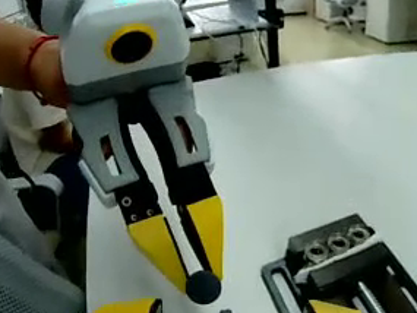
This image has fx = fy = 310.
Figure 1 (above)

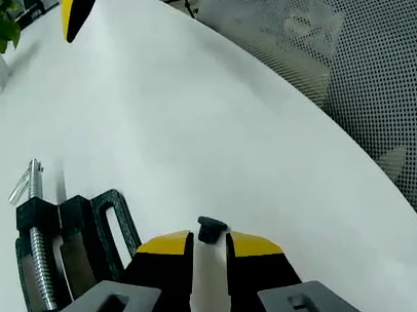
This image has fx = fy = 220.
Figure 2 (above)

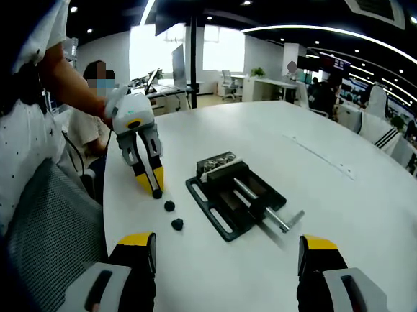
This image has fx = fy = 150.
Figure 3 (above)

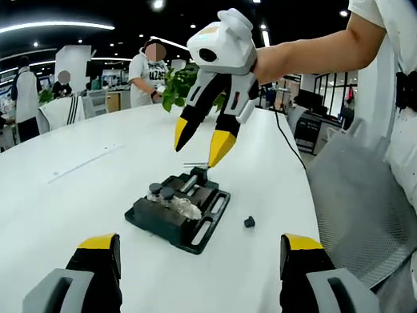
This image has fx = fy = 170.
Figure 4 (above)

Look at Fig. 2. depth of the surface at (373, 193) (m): 0.133
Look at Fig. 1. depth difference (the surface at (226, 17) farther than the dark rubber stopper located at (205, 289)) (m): 0.668
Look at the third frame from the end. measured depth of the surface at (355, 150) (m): 0.155
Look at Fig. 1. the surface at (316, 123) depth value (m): 0.507
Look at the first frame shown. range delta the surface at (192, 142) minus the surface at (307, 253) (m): -0.061
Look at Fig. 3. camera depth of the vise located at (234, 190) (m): 0.253
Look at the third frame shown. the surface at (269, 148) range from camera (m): 0.412
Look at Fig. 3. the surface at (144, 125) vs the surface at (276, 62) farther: surface at (276, 62)
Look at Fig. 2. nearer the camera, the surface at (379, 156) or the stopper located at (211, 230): stopper located at (211, 230)
